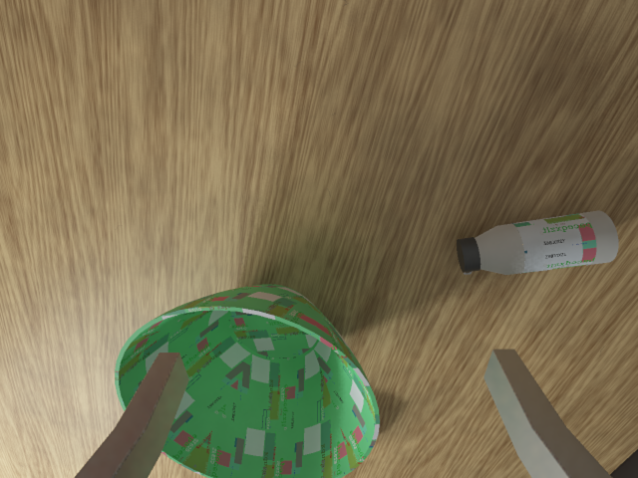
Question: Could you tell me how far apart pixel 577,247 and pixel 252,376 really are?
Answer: About 34.2 cm

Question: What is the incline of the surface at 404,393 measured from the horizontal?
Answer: About 0°

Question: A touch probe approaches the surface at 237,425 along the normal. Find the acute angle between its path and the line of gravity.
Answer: About 63°

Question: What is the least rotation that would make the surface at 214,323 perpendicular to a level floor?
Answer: About 31°

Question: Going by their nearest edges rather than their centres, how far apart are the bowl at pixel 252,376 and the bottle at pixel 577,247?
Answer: About 11.9 cm

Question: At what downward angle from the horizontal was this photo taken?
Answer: About 62°

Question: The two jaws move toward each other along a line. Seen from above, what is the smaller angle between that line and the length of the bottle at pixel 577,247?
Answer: About 11°

